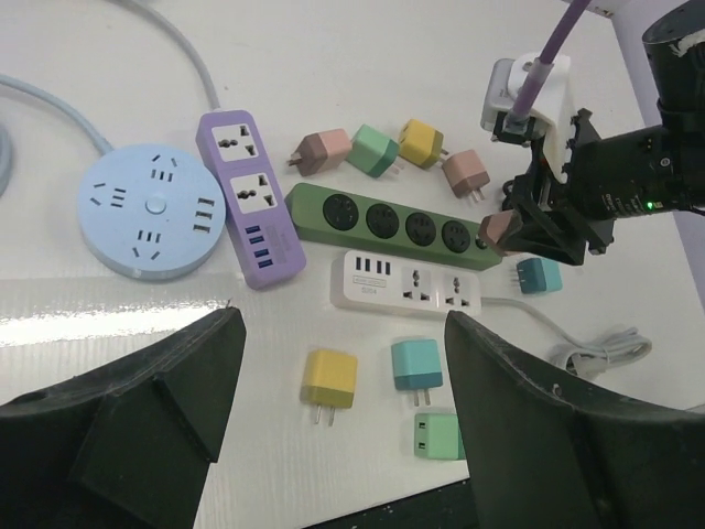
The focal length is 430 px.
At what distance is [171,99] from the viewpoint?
15.54 inches

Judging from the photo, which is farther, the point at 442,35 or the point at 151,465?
the point at 442,35

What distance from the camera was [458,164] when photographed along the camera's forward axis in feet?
1.643

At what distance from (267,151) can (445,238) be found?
0.202 meters

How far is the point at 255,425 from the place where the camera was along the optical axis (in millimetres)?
354

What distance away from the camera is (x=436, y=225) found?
45.7cm

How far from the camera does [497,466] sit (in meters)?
0.090

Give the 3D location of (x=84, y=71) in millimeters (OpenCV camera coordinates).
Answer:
(-235, -170, 367)

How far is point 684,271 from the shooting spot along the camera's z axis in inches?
27.32

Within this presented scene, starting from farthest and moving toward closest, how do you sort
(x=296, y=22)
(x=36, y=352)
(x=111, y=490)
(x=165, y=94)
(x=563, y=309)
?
(x=563, y=309), (x=296, y=22), (x=165, y=94), (x=36, y=352), (x=111, y=490)

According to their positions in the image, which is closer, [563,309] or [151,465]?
[151,465]

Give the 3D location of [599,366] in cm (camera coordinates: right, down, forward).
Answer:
(28.1, 11.3, 49.5)

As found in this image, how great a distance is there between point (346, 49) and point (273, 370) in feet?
1.232

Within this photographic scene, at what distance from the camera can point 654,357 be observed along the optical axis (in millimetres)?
603

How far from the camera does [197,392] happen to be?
0.350 ft

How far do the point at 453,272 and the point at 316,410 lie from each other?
19.4 cm
